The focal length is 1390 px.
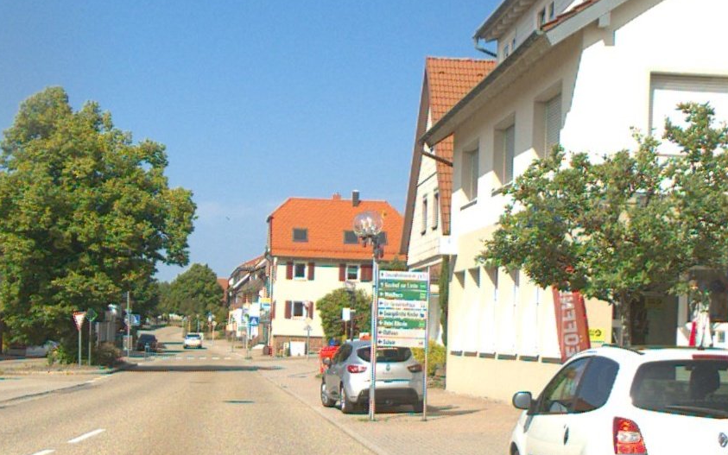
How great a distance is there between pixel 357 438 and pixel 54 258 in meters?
42.2

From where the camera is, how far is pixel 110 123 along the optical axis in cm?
6557

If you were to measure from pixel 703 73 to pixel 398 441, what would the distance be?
9.26m

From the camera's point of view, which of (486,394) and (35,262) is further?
(35,262)

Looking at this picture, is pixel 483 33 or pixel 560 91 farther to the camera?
pixel 483 33

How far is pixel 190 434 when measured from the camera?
22.9 metres

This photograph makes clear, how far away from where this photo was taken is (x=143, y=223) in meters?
64.7

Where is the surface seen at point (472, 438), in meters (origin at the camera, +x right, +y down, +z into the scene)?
(1.72, 3.18, 22.08)

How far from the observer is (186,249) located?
2585 inches

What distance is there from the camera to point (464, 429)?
78.9ft

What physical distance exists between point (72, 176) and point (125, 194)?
2.62m

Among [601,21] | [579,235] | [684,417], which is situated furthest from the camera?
[601,21]

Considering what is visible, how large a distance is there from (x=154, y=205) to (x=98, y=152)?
3562 mm

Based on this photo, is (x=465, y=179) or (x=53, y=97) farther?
(x=53, y=97)

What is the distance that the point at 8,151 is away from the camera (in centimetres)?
6583

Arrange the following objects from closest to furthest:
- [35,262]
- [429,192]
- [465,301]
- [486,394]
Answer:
[486,394] → [465,301] → [429,192] → [35,262]

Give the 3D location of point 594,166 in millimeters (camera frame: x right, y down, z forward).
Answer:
(3380, -844, 21011)

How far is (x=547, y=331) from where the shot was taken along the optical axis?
27.6 m

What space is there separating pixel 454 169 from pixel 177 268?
28926mm

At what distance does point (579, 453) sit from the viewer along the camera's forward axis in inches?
415

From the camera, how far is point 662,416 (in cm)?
998

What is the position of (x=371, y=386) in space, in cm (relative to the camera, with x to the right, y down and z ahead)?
(15, 305, 2802)

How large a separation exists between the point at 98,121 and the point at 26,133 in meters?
3.55
